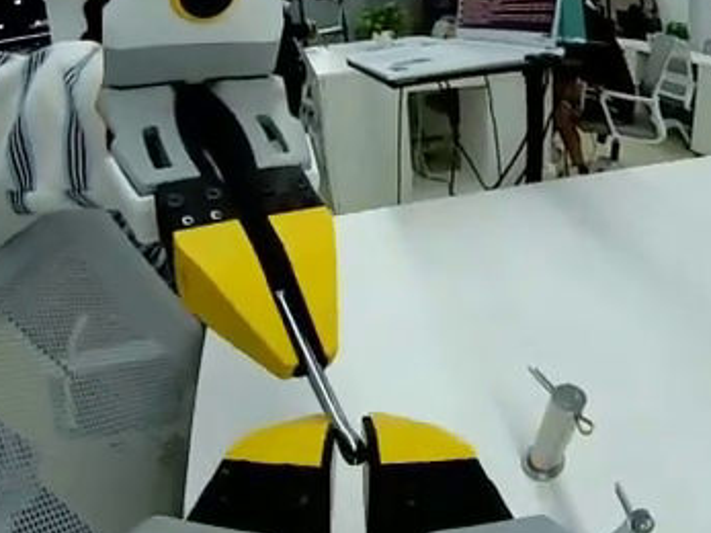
Depth estimate for point (562, 165), please. (in millimeters) Roughly is fine. Return JSON.
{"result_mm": 2203}

Of point (615, 367) and point (87, 177), is the latter farther from the camera? Return JSON.
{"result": false}

Say whether point (60, 7) sits closer to the lens than point (505, 488) does. Return JSON.
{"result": false}

Please report the distance between the lens and point (652, 7). (in millimeters) Roughly is fine. Return JSON.
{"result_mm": 3952}

Give the depth of point (294, 206) relative to the camera. (in millimeters) Roughly is fine. Return JSON.
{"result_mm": 135}

